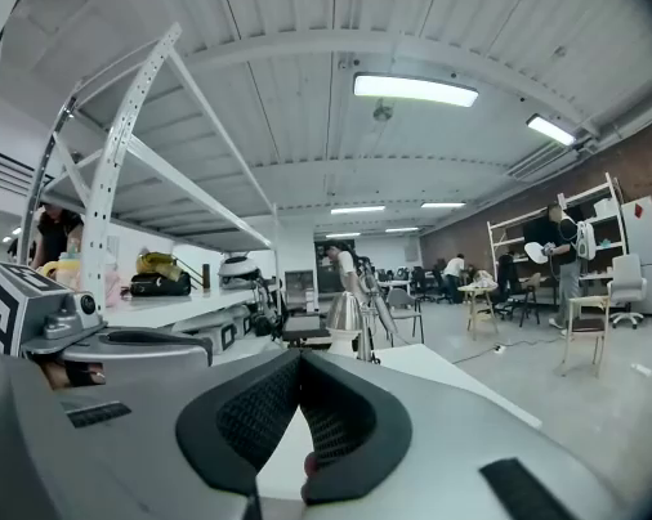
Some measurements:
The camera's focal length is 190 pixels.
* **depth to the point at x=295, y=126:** 2.01 meters
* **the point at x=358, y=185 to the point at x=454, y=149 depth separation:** 1.16 meters
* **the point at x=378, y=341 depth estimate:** 2.89 meters
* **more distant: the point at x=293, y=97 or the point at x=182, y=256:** The point at x=182, y=256
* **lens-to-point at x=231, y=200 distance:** 1.60 meters
